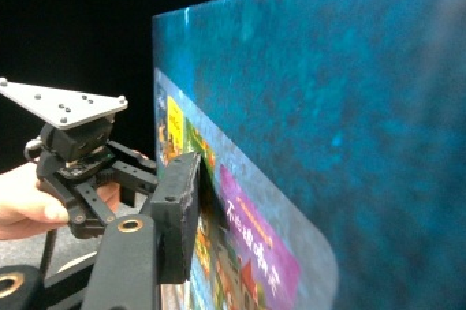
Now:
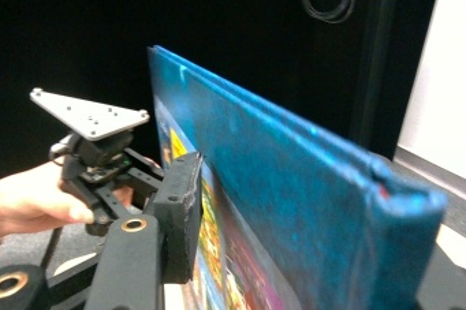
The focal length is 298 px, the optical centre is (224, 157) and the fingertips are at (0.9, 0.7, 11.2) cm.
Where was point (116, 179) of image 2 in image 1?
[99, 174]
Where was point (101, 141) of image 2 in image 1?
[74, 130]
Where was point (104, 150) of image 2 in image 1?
[80, 141]
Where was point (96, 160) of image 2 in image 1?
[72, 152]
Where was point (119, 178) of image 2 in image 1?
[102, 172]
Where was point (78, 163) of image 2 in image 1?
[55, 159]
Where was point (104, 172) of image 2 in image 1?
[84, 167]
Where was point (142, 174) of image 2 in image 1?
[128, 166]
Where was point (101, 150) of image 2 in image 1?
[76, 141]
